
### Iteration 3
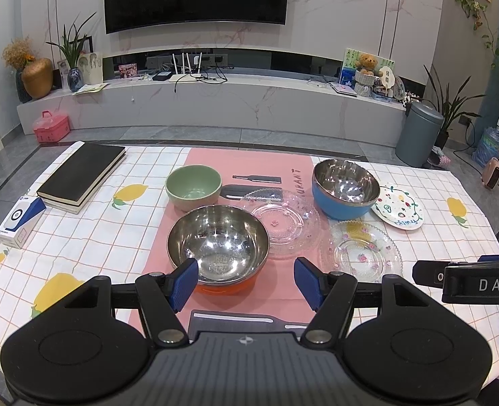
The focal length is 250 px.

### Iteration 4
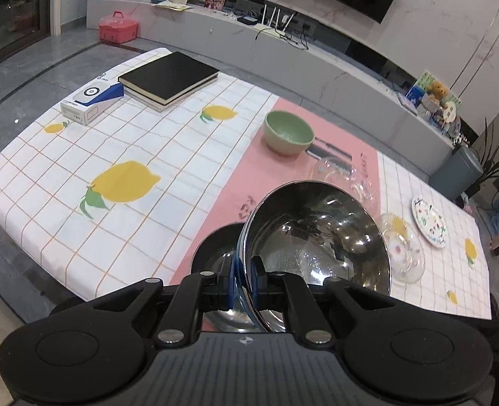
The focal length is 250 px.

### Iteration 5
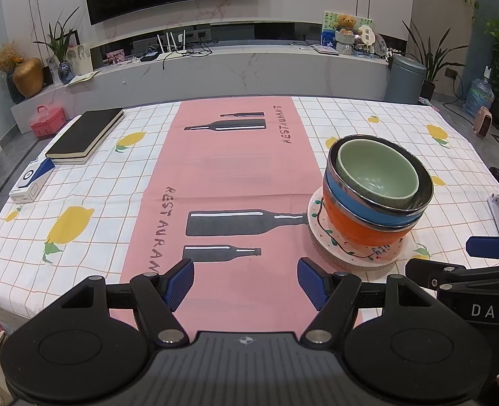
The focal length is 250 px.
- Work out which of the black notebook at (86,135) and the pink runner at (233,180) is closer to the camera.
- The pink runner
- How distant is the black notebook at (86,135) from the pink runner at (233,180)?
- About 0.392 meters
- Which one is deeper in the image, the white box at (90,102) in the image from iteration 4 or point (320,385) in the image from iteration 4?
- The white box at (90,102) in the image from iteration 4
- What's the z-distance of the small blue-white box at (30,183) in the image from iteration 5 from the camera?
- About 0.373 meters
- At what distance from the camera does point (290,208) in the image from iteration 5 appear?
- About 0.357 meters
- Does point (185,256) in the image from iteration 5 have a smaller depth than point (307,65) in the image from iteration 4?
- Yep
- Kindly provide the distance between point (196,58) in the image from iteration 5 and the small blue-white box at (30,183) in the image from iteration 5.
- About 1.306 meters
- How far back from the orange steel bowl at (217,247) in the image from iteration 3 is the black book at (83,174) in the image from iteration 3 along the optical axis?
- About 0.121 meters
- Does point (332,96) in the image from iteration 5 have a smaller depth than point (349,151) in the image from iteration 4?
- Nope
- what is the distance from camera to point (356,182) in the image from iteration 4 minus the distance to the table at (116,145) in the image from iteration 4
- About 0.120 meters
